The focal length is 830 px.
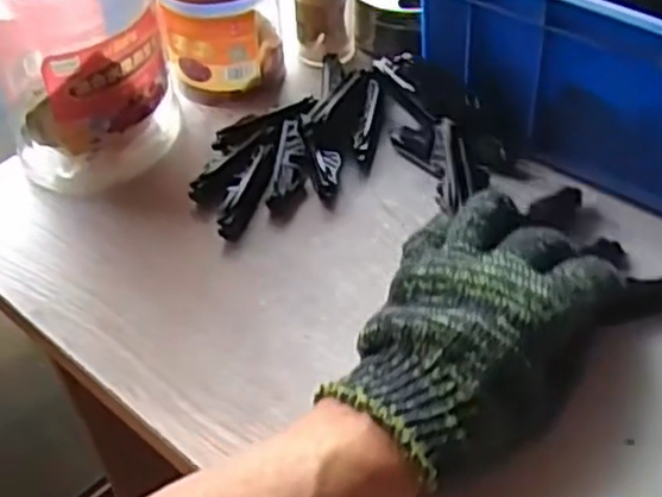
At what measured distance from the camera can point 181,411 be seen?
17.15 inches

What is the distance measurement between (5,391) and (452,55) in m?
1.025

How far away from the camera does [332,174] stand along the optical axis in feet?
1.749

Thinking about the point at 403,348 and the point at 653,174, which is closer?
the point at 403,348

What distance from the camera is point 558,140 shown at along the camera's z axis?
1.740ft

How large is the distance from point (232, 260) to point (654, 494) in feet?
0.877

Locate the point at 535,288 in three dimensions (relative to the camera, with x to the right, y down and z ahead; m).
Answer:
(0.096, 0.019, 0.394)

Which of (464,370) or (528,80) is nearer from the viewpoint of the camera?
(464,370)

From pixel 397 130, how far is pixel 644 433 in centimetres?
26.3

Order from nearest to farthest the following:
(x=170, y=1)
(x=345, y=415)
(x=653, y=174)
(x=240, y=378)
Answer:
(x=345, y=415), (x=240, y=378), (x=653, y=174), (x=170, y=1)

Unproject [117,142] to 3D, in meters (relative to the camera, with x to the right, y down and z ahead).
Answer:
(-0.139, -0.069, 0.538)

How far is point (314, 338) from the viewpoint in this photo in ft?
1.504

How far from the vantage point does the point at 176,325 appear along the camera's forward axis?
48.5cm

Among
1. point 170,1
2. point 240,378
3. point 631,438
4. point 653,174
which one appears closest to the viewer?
point 631,438

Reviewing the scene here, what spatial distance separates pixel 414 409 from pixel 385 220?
0.569ft

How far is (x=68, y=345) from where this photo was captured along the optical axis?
0.464m

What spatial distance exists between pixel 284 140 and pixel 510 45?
157mm

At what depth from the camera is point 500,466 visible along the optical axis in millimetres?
388

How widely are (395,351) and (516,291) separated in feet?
0.207

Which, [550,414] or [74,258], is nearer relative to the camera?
[550,414]

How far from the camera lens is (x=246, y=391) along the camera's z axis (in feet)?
1.467

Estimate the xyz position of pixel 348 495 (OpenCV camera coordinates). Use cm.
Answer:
(0.7, 10.2, 35.0)

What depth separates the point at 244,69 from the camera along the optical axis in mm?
580
